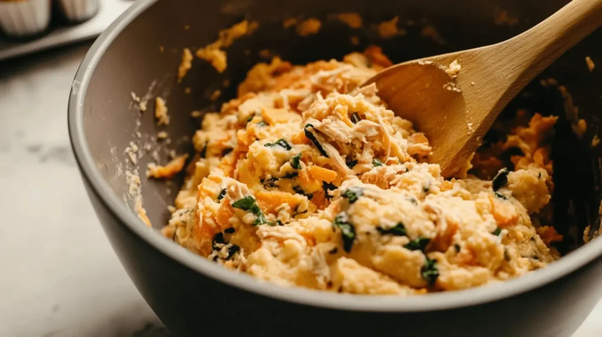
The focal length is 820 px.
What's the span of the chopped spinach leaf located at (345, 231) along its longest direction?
About 1.8cm

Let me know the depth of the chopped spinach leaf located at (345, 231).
About 37.0cm

